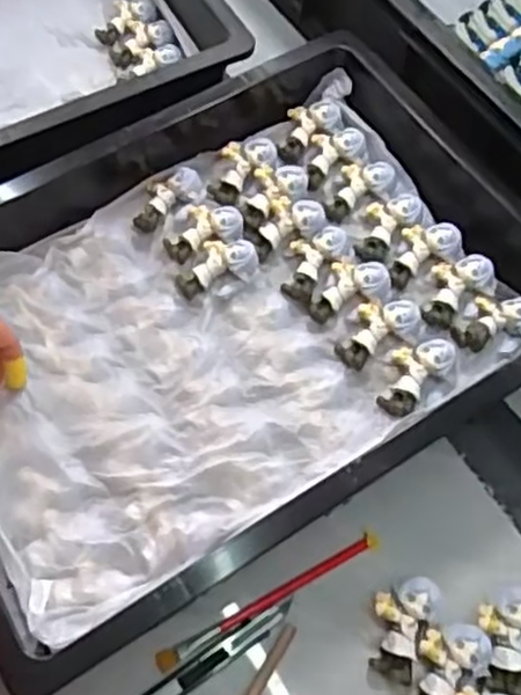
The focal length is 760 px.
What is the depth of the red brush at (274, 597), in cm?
48.7
